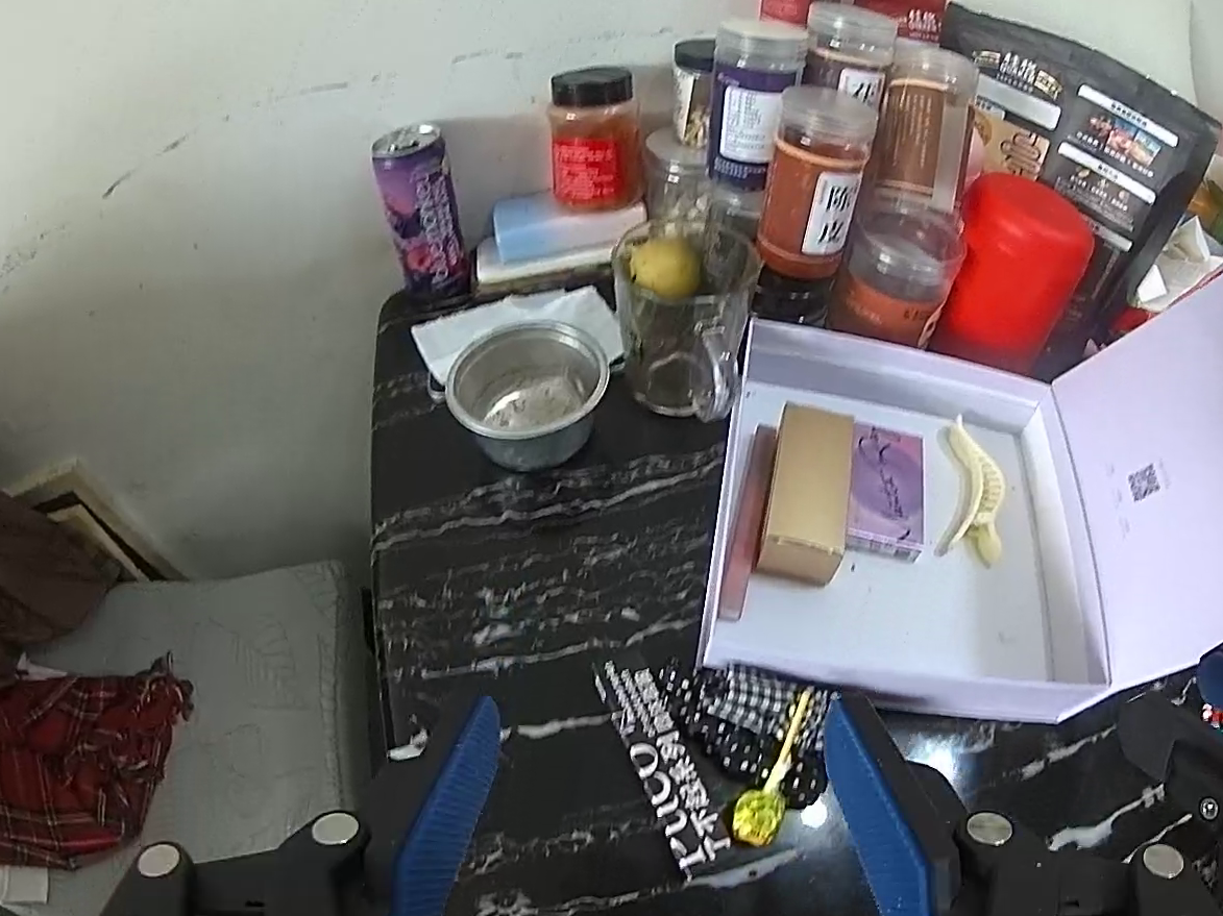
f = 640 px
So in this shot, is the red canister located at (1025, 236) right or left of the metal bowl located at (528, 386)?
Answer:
right
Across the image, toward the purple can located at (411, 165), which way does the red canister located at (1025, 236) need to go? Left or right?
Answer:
left
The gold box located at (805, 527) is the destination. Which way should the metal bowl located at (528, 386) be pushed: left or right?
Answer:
right
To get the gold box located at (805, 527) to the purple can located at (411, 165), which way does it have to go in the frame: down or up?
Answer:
up
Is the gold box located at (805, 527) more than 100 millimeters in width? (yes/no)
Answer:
No.
